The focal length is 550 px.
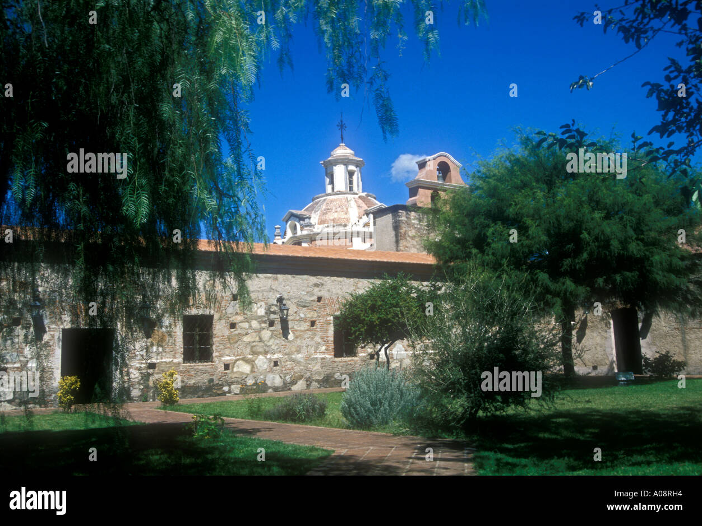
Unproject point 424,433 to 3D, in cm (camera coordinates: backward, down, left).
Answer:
(-809, 248, -107)

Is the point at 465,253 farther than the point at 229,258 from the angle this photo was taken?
Yes

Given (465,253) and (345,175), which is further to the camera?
(345,175)

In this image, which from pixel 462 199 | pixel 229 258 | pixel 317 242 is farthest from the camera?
pixel 317 242

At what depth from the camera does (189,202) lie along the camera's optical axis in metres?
5.42

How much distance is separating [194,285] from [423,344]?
145 inches

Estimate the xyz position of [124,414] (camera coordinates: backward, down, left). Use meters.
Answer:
(-5.87, 1.61, 2.41)

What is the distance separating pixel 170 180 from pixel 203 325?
10.3 m

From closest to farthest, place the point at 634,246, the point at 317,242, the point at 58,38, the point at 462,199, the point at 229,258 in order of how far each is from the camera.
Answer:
the point at 58,38 < the point at 229,258 < the point at 634,246 < the point at 462,199 < the point at 317,242

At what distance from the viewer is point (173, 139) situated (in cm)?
497

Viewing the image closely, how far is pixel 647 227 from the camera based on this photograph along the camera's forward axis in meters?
14.6

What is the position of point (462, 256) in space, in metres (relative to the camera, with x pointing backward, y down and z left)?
(-16.48, -0.20, -3.30)

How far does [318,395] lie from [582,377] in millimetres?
9592

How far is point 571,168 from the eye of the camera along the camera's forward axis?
46.0ft

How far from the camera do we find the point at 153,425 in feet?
30.2

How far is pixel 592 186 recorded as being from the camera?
14.7 metres

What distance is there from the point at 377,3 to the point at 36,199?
3.82 meters

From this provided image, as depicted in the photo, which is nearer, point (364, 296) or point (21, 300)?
point (21, 300)

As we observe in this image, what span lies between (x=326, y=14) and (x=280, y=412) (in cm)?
706

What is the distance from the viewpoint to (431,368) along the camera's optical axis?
8.03 meters

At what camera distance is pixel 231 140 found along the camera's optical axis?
5688mm

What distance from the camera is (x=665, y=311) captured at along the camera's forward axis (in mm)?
16524

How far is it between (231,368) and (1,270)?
33.6 ft
